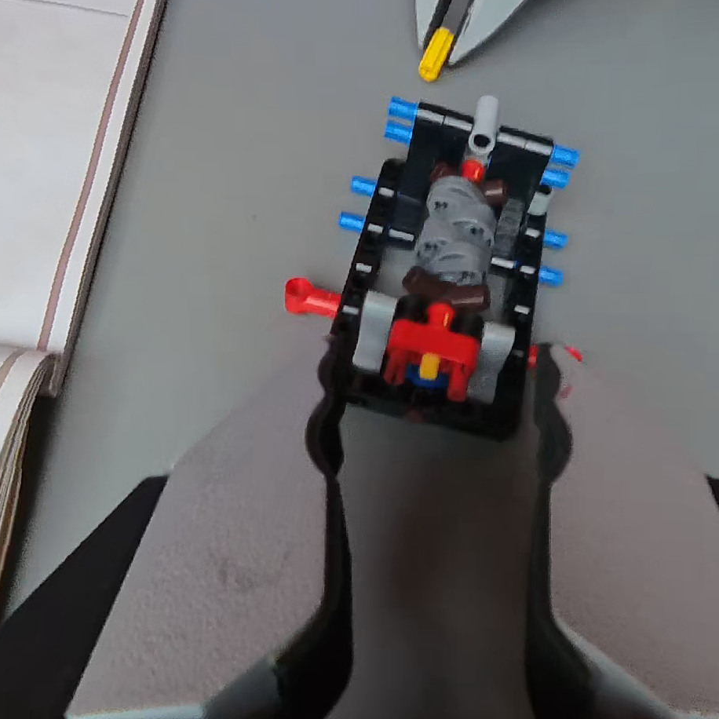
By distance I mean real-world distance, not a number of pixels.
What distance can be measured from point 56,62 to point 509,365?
6.83 inches

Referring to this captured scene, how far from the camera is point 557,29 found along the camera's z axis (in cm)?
26.7

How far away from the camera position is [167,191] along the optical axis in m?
0.21

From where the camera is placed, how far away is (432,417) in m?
0.17

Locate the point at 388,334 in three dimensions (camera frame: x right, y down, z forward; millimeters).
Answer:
(9, -5, 163)

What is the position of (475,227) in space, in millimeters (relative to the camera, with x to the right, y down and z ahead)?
(33, -35, 173)

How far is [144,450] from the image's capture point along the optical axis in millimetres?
168

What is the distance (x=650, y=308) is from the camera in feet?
0.66

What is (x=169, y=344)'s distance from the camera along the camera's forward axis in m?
0.18

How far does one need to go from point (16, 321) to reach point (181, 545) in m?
0.12

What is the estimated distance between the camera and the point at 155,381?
17.7 cm

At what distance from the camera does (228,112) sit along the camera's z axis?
22.8 cm

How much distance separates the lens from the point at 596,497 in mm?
84

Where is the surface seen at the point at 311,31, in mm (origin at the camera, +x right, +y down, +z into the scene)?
(-15, -121, 250)
